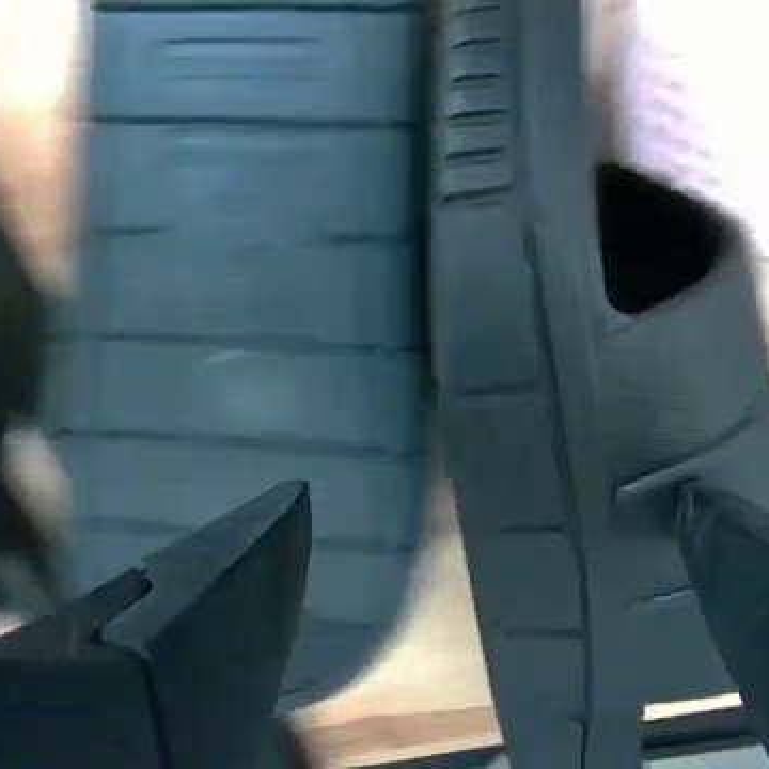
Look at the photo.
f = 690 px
Question: Tell the distance of the fingers tips to the ridged rubber slide at [599, 351].
Answer: Approx. 3.0 cm

